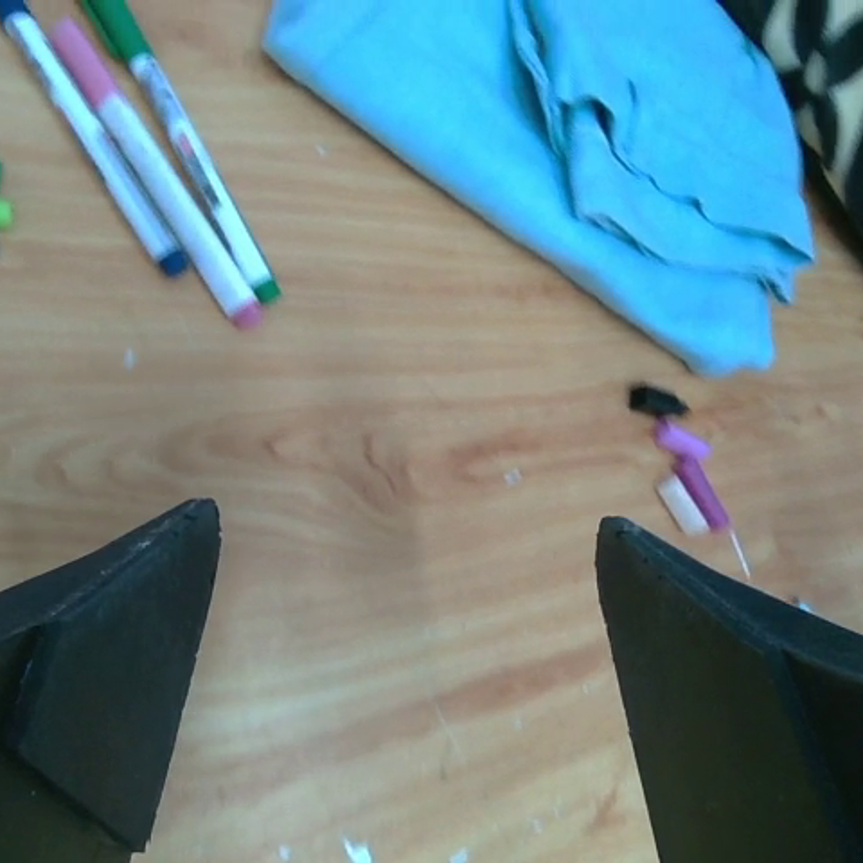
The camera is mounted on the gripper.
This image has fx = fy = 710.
[request] Is the pink cap near (678,441) left or right of the gripper, and by how much? Answer in mm.
[reply] 136 mm to the right
[request] Is the pen near (119,31) sitting left or right of the fingertips?
[reply] Left
[request] How far away along the pointing direction is the pink cap near (678,441) from the gripper fingertips? Answer in mm.
[reply] 151 mm
[request] how far in front of the tool tip is the pen near (119,31), along the approach
Answer in mm.
[reply] 194 mm
